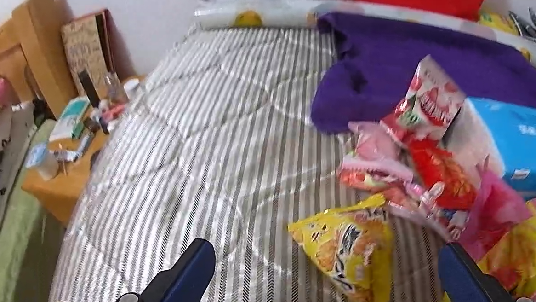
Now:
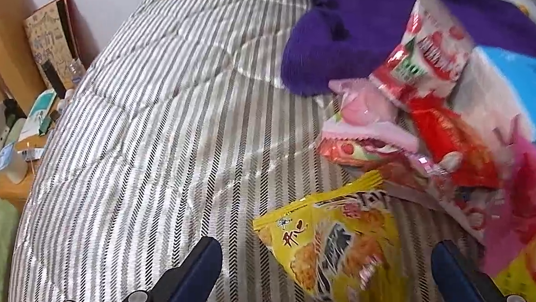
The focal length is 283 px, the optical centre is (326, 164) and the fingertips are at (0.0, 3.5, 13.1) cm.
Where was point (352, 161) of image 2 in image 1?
[363, 186]
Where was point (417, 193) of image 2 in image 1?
[410, 212]
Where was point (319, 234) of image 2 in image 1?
[339, 232]
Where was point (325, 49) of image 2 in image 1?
[346, 96]
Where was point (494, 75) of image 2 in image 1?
[478, 122]
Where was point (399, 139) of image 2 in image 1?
[399, 171]
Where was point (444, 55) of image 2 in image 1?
[438, 107]
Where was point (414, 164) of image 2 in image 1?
[409, 191]
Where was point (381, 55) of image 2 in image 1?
[390, 105]
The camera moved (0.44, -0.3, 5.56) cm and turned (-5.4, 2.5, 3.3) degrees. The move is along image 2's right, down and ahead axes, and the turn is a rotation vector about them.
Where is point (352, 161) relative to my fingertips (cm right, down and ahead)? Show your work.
Same point in image 1: (363, 186)
Lens distortion: small
With the camera's turn undone = (363, 186) rotated by (5.4, -2.5, -3.3) degrees = (351, 157)
Shift in y = 157 − 161 = -4 px, too small to triangulate
Depth ≈ 15.1 cm
Right of the camera = (x − centre x) × depth ÷ focal length = (352 − 326) × 15.1 ÷ 283 = 1.4 cm
Down from the camera = (y − centre y) × depth ÷ focal length = (161 − 164) × 15.1 ÷ 283 = -0.2 cm
From the fingertips = (right, down, depth) − fingertips = (1.4, -0.2, 15.1) − (0.0, 3.5, 13.1) = (1.4, -3.7, 2.0) cm
Between the fingers? no
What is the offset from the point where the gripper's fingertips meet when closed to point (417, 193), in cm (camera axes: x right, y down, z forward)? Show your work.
Same point in image 1: (410, 212)
Lens distortion: small
With the camera's turn undone = (410, 212) rotated by (5.4, -2.5, -3.3) degrees = (398, 180)
Shift in x = 398 − 417 = -19 px
Pixels from centre = 398 − 326 = 72 px
Depth = (focal length × move right − pixels from centre × move ahead) ÷ shift = (283 × 0.44 − 72 × 5.56) ÷ (-19) = (124.52 − 400.32) ÷ (-19) = -275.8 ÷ (-19) = 14.5 cm
Right of the camera ≈ 4.9 cm
Down from the camera ≈ 1.6 cm
From the fingertips = (right, down, depth) − fingertips = (4.9, 1.6, 14.5) − (0.0, 3.5, 13.1) = (4.9, -1.9, 1.4) cm
Between the fingers? no
